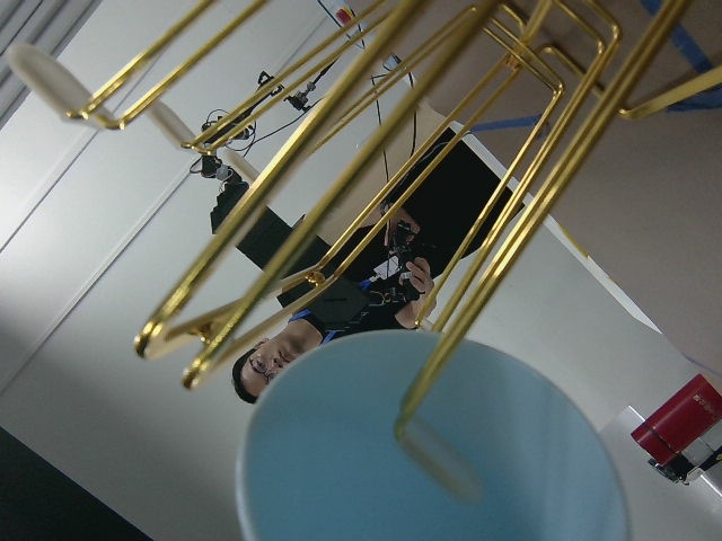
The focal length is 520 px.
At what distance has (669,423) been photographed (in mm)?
789

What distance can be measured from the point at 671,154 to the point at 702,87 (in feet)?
0.24

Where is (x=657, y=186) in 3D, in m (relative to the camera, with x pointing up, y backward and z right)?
(0.052, -0.317, 0.180)

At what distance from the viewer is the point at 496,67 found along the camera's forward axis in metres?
0.34

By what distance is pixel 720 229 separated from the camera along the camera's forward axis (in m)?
0.30

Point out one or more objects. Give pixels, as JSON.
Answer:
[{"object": "capped prong", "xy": [440, 455]}]

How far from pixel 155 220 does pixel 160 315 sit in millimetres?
2491

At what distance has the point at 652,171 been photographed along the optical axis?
30.5cm

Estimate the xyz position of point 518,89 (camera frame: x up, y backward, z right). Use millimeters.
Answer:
(128, -367, 110)

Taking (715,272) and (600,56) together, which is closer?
(600,56)

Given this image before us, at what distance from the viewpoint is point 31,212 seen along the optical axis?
2.43 m

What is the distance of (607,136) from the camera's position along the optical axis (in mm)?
315

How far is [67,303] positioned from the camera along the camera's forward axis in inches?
99.87

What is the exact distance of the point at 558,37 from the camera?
0.864ft

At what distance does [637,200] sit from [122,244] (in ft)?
8.22

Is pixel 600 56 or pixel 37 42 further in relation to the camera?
pixel 37 42

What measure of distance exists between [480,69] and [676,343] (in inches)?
17.75

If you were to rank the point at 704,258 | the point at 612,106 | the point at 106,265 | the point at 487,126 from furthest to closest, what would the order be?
the point at 106,265 → the point at 487,126 → the point at 704,258 → the point at 612,106
